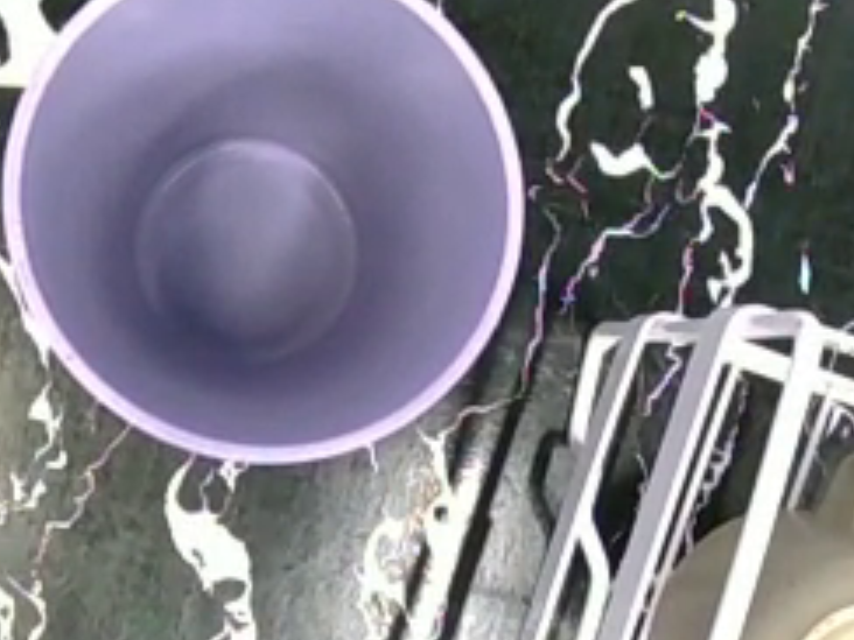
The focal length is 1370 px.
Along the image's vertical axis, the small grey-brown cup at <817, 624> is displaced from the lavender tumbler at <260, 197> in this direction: down.
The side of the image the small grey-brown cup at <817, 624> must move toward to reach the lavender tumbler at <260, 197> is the left.
